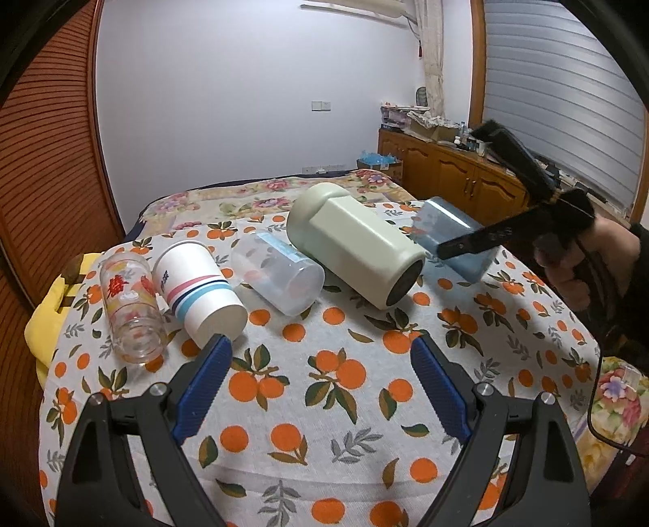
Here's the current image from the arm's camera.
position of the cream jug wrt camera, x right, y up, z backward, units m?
(0.031, 0.016, -0.218)
